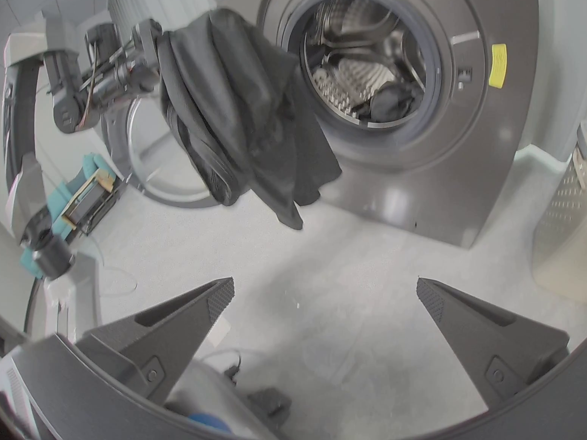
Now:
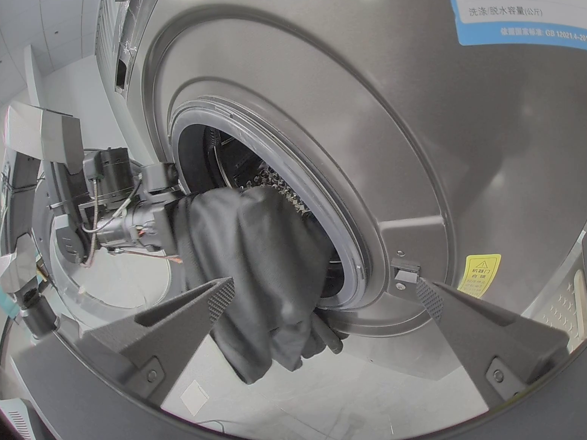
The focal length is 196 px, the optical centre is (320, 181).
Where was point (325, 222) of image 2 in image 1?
[422, 41]
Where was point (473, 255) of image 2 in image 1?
[494, 45]
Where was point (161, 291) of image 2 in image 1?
hidden
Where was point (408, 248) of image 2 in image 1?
[464, 52]
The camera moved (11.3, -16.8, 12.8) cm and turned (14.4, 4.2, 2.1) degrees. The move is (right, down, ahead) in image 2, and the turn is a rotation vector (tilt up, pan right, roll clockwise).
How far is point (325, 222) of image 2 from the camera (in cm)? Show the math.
Same point in image 1: (422, 41)
Lens distortion: too large to triangulate
Depth ≈ 14.0 cm
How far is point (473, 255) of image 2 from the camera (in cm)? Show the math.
Same point in image 1: (494, 45)
Lens distortion: too large to triangulate
Depth ≈ 8.6 cm
